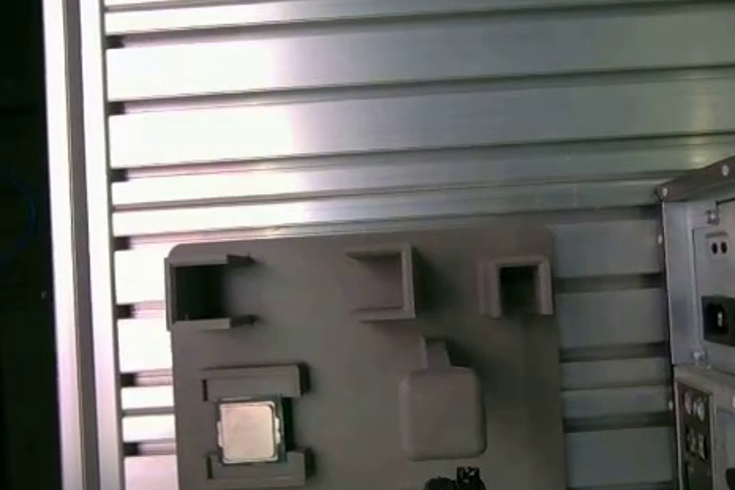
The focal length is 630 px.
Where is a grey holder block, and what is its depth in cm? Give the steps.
Location: (441, 408)
Endpoints: (400, 401), (481, 395)
Size in pixels = sqrt((481 - 400)^2 + (401 - 395)^2) = 81 px
Real size: about 2.8 cm
Depth = focal length * real size / size in pixels = 630 * 2.8 / 81 = 21.8 cm
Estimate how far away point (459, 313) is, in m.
0.354
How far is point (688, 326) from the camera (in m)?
0.346
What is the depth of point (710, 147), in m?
0.361
